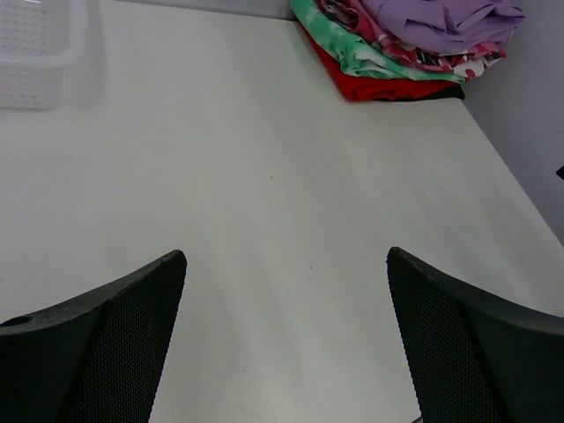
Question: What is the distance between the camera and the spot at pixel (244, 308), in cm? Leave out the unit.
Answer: 38.3

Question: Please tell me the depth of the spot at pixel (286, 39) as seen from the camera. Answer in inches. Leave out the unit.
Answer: 25.8

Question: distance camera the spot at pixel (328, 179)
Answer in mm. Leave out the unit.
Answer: 522

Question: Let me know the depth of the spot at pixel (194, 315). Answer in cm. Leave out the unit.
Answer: 36.0

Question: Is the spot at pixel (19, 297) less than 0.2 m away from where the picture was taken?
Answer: No.

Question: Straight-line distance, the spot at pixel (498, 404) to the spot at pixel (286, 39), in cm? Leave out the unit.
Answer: 69.5

